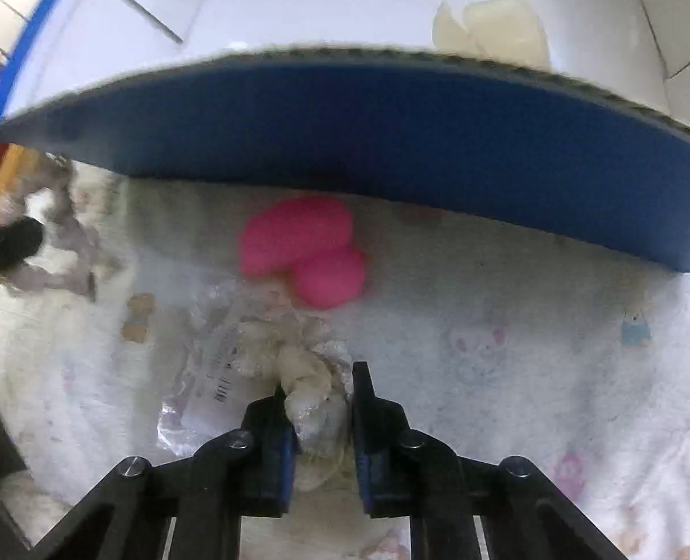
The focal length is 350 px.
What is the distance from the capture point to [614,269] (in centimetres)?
12.5

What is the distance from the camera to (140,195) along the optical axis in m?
0.18

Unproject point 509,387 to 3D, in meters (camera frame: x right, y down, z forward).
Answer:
(0.066, 0.043, 0.126)

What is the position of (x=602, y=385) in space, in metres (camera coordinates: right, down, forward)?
(0.111, 0.044, 0.117)

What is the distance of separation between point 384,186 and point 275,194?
0.204 ft

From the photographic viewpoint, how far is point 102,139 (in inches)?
3.85

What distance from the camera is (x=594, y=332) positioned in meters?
0.12

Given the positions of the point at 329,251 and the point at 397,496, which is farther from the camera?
the point at 329,251

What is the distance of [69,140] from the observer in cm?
9.9

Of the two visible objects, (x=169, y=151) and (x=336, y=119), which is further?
(x=169, y=151)

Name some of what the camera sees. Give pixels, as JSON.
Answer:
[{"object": "clear plastic wrapper", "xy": [296, 365]}]

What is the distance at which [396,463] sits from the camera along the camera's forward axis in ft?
0.24

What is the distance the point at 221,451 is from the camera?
0.07 metres

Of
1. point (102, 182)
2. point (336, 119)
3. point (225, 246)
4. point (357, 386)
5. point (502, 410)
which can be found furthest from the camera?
point (102, 182)

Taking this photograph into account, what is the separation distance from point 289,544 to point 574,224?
6.80 inches

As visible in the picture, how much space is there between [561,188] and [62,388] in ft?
0.88

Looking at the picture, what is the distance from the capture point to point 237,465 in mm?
71

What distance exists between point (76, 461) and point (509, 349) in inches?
9.94
